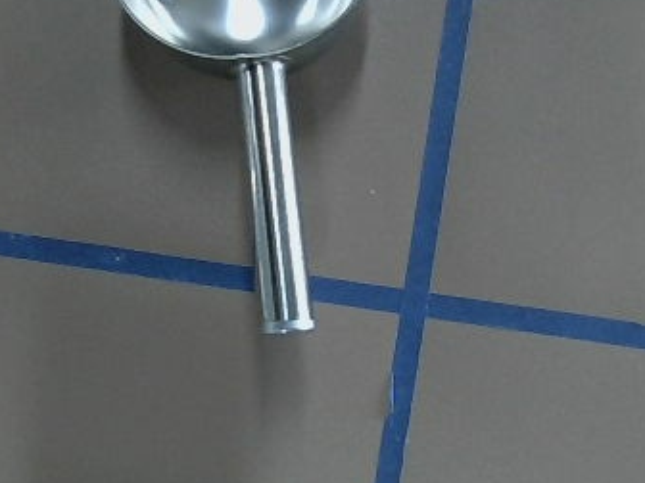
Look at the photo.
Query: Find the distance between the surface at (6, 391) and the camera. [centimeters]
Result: 34.9 centimeters
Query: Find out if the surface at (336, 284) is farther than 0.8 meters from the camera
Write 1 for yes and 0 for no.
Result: 0
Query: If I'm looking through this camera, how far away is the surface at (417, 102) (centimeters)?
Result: 35.2 centimeters
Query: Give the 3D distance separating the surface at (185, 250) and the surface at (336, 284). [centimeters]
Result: 6.1 centimeters
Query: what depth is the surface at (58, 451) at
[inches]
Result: 13.7 inches
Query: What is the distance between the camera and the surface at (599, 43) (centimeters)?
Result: 35.2 centimeters
